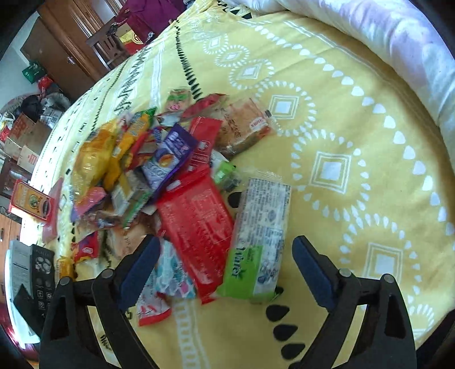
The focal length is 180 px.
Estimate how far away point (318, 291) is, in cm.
6.7
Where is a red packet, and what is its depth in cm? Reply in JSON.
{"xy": [198, 223], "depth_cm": 15.3}
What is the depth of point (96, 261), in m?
0.195
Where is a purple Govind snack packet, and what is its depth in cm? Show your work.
Pixel: (179, 144)
Opposite edges: (148, 183), (188, 132)
Span in the image = sqrt((188 - 148)**2 + (183 - 132)**2) = 65 px
Physical span ~ 6.2 cm
Depth = focal length * physical span / span in the image = 180 * 6.2 / 65 = 17.2 cm
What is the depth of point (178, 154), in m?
0.158
